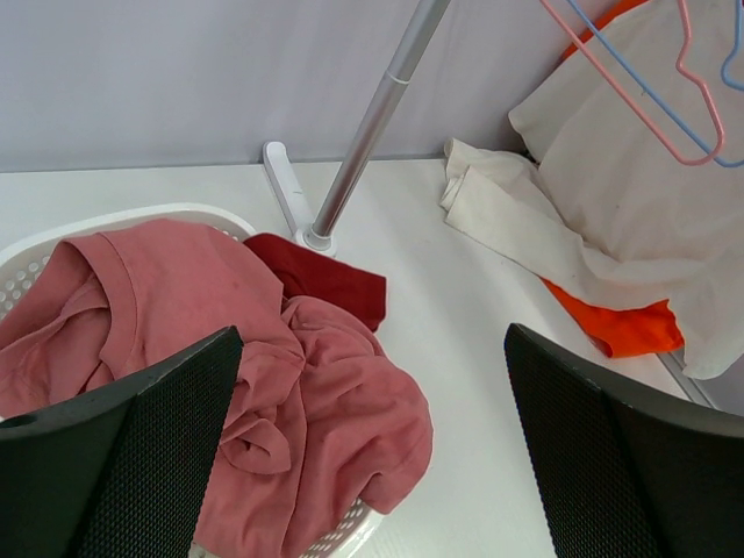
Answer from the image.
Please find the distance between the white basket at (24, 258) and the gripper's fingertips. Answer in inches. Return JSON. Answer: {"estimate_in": 14.6}
